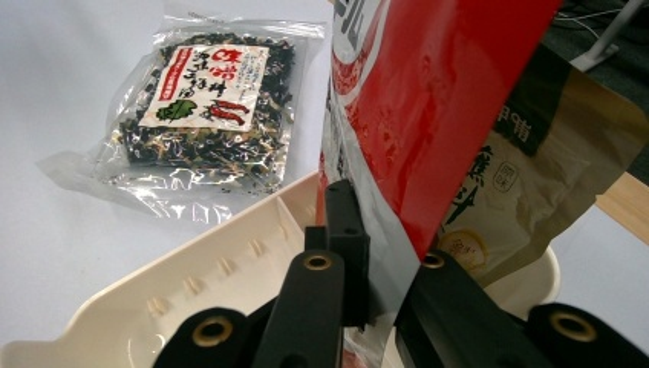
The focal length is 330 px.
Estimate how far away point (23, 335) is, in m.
0.227
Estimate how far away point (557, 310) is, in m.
0.058
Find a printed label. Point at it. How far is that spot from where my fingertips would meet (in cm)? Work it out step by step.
Where the fingertips would meet: pixel (350, 203), depth: about 11.2 cm
Printed label: pixel (205, 95), depth: about 31.1 cm
Forward = object depth - fingertip depth = 31.1 - 11.2 = 19.9 cm
Right of the fingertips: about -12.0 cm
Down from the fingertips: about -8.9 cm
Distance = sqrt(forward^2 + right^2 + down^2) = sqrt(19.9^2 + (-12.0)^2 + (-8.9)^2) = 24.9 cm
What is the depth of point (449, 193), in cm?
5.4
